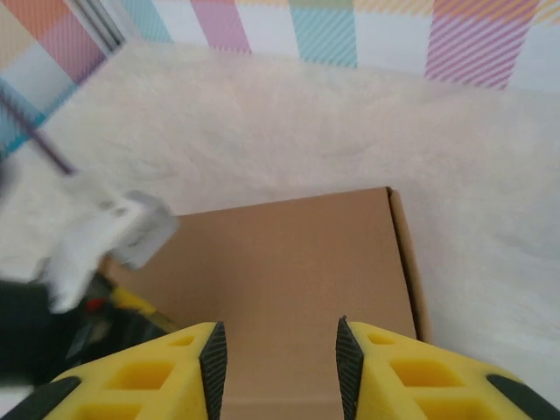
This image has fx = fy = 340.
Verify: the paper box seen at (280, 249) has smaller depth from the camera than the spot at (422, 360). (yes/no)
No.

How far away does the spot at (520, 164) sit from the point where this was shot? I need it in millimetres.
330 mm.

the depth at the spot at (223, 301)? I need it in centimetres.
28.4 cm.

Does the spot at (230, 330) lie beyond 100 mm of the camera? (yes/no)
Yes.

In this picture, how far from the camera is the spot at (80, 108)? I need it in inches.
22.9 in.

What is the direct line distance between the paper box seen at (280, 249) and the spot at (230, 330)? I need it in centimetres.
7.6 cm.

